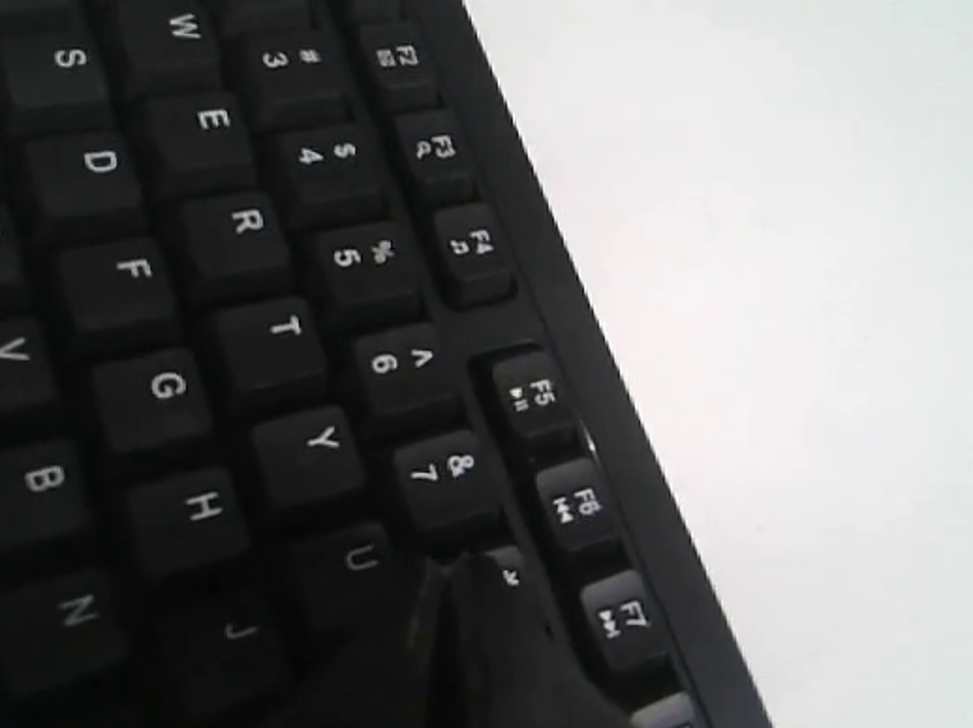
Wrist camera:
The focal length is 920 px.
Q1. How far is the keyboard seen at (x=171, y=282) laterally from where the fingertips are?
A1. 1.6 in left.

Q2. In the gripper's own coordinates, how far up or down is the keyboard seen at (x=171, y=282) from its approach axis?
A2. A correction of 1.7 in up.

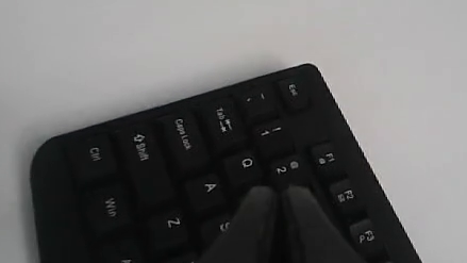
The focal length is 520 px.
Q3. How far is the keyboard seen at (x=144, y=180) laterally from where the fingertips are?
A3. 2.1 in left.

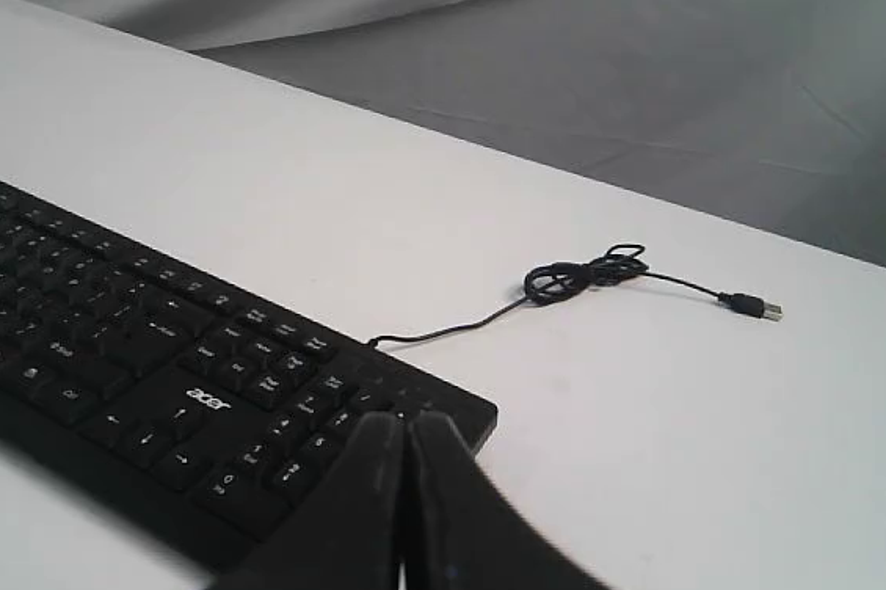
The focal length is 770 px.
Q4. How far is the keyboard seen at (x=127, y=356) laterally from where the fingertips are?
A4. 4.9 in left.

